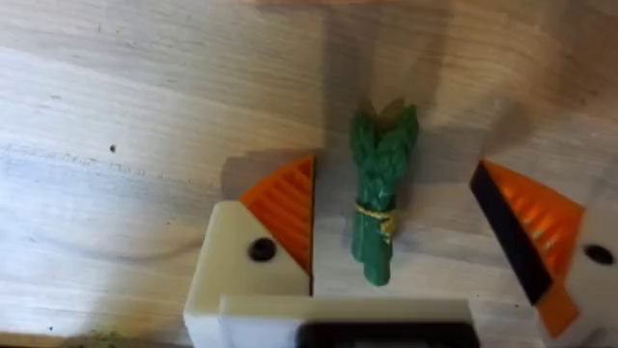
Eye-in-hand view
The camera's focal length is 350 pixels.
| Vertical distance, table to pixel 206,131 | 0.000m. |
